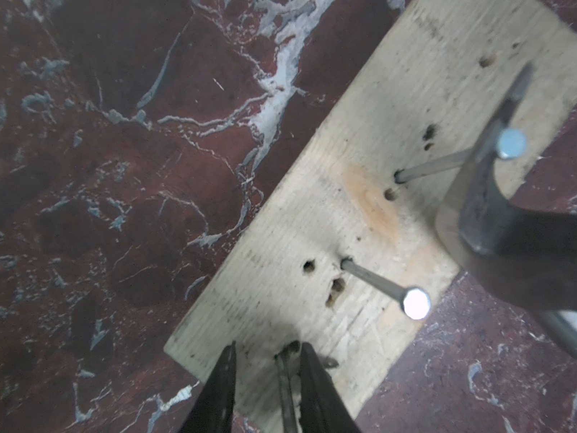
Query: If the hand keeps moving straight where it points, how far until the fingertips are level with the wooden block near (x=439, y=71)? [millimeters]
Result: 52 mm.
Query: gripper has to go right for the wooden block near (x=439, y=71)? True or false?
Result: True.
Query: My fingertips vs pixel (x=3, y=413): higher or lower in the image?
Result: Higher.
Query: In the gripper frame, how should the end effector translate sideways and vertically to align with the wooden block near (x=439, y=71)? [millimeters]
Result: Right by 71 mm, then up by 93 mm.
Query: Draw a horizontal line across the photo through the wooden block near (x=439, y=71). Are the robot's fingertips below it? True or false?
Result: True.
